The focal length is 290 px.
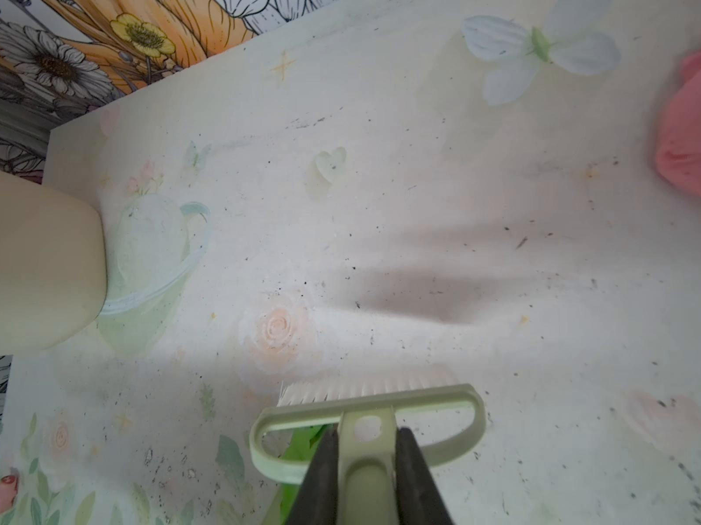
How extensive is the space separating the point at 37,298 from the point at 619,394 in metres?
0.556

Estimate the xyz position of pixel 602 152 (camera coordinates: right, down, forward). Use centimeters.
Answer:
(17.1, -7.0, 19.3)

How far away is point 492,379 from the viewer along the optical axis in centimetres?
19.8

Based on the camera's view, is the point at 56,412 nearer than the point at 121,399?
No

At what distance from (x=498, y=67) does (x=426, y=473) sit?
27.4 cm

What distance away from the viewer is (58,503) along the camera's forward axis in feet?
1.288

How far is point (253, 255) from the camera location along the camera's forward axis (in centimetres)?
31.5

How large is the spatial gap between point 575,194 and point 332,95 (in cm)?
23.1

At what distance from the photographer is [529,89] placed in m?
0.221

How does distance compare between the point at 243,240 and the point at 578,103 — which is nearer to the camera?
the point at 578,103

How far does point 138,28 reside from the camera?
1.287 feet

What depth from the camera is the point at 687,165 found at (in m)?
0.163

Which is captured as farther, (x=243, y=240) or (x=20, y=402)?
(x=20, y=402)

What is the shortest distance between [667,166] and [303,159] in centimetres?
27.8

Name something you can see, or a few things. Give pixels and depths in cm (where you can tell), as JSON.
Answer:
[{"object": "pale green plastic brush", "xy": [410, 400]}, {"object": "table", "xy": [456, 204], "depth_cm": 23.0}]

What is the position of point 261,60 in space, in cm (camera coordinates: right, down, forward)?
(-10.2, -21.7, 35.9)

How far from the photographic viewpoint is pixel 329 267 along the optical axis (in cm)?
27.1

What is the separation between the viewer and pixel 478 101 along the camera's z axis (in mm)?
237
